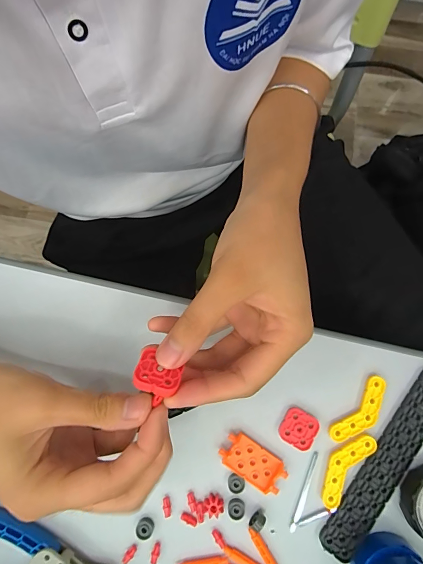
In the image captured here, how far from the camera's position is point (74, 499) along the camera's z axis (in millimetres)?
166

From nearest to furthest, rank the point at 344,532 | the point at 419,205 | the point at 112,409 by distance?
the point at 112,409 → the point at 344,532 → the point at 419,205

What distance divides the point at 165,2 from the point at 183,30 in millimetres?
17

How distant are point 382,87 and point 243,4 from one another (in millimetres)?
1035

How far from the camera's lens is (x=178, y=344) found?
7.41 inches

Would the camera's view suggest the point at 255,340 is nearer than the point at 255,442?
Yes

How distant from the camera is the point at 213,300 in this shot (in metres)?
0.182

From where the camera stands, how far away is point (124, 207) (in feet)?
1.248

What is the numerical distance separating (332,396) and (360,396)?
0.021 metres

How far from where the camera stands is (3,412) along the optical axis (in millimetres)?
177

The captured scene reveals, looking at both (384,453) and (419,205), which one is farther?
(419,205)

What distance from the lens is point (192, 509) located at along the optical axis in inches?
9.70

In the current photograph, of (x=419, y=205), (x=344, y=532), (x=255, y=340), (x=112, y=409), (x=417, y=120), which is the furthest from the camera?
(x=417, y=120)

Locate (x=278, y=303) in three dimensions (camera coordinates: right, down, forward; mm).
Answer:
(37, 12, 188)

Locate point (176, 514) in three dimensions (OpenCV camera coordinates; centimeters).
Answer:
(-2.6, 17.0, 24.7)

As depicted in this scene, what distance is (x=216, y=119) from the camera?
0.286m

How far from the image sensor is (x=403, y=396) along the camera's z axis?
25.7cm

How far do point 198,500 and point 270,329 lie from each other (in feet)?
0.498

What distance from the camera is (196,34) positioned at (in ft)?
0.682

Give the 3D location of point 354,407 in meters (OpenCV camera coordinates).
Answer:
(0.109, 0.095, 0.256)

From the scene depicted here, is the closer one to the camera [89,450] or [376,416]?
[89,450]

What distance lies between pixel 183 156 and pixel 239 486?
28.0cm

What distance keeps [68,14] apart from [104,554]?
0.344 m
